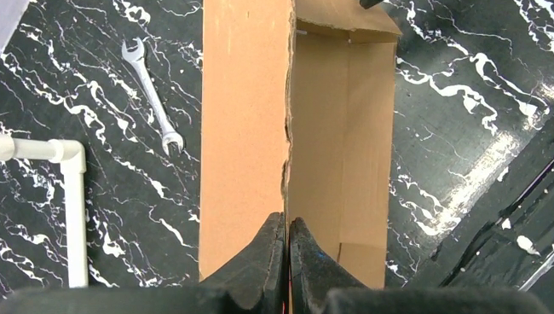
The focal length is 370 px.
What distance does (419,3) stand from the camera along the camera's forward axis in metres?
0.445

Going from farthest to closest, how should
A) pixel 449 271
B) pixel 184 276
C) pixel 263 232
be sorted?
pixel 184 276 > pixel 449 271 > pixel 263 232

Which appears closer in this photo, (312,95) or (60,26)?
(312,95)

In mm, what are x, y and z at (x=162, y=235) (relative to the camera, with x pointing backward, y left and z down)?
(-540, 167, 116)

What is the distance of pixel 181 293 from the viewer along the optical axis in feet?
0.108

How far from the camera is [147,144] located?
547 mm

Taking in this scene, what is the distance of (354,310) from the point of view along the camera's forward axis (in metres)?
0.031

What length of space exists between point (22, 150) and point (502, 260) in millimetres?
609

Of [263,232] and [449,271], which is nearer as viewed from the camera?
[263,232]

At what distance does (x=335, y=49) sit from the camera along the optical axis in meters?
0.420

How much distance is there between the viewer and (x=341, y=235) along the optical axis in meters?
0.425

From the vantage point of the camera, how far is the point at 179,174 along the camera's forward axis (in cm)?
53.3

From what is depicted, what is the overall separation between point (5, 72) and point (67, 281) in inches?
13.90

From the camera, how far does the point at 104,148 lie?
56.8 cm

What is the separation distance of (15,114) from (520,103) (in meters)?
0.733

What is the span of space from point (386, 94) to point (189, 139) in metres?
0.274

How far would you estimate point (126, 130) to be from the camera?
1.829 feet

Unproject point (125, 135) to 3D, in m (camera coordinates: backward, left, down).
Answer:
(-0.558, 0.224, -0.032)

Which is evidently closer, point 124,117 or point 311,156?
point 311,156

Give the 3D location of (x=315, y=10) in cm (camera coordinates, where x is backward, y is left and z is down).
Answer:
(-37.0, -3.9, -14.4)

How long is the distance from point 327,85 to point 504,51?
0.210 m

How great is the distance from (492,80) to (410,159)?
129 millimetres

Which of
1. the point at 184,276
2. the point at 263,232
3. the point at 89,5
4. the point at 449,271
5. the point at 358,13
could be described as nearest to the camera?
the point at 263,232
